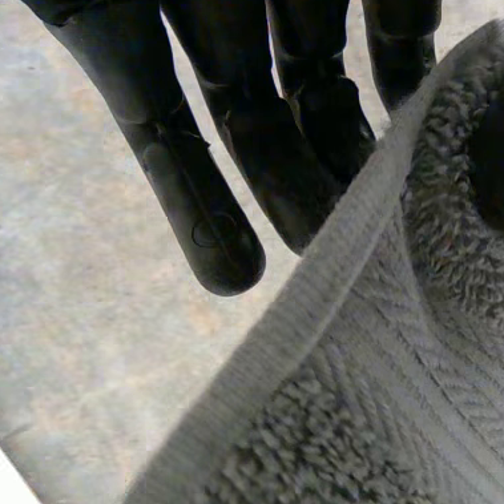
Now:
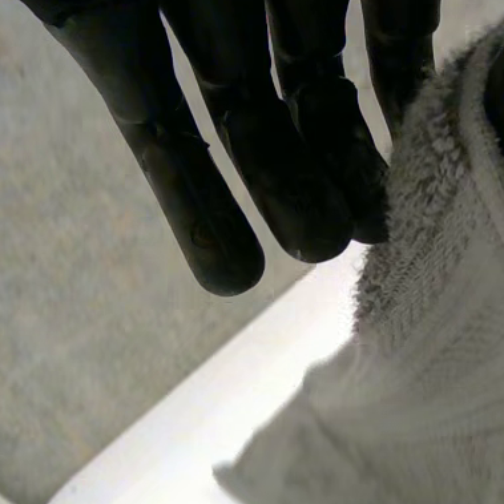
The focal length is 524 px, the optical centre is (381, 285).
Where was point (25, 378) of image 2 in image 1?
[95, 402]
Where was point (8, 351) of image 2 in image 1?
[87, 374]
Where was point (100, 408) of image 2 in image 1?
[153, 445]
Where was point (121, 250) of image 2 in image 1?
[207, 299]
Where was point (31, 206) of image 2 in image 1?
[138, 246]
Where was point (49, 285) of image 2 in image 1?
[137, 320]
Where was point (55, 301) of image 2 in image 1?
[138, 335]
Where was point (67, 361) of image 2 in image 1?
[135, 393]
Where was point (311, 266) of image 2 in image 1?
hidden
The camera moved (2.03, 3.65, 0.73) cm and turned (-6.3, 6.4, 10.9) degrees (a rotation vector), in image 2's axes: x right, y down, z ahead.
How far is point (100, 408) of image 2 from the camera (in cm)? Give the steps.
In image 1: (153, 445)
Lens distortion: small
With the camera's turn undone = (153, 445) rotated by (6.3, -6.4, -10.9) degrees = (119, 437)
Shift in y = 437 − 408 = 29 px
Pixels from centre = 437 − 285 = 152 px
Depth = (focal length × move down − pixels from centre × move ahead) / shift = (524 × 3.65 − 152 × 0.73) / 29 = (1912.6 − 110.96) / 29 = 1801.64 / 29 = 62.1 cm
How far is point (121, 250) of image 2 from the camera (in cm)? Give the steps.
In image 1: (207, 299)
Lens distortion: small
With the camera's turn undone = (207, 299) rotated by (6.3, -6.4, -10.9) degrees = (140, 281)
Shift in y = 281 − 250 = 31 px
Pixels from centre = 281 − 285 = -4 px
Depth = (focal length × move down − pixels from centre × move ahead) / shift = (524 × 3.65 − (-4) × 0.73) / 31 = (1912.6 − (-2.92)) / 31 = 1915.52 / 31 = 61.8 cm
